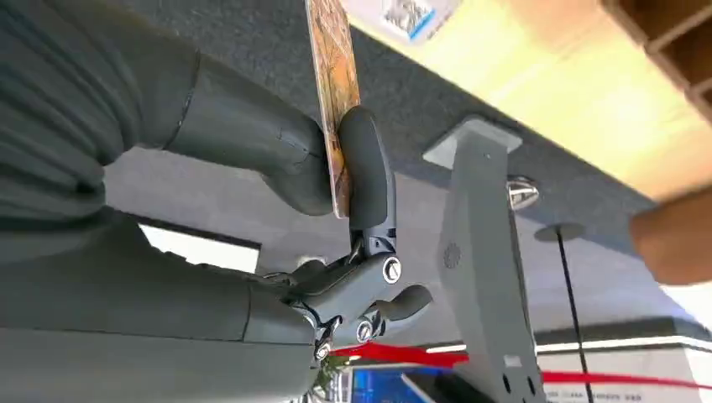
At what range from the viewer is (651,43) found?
13.4 cm
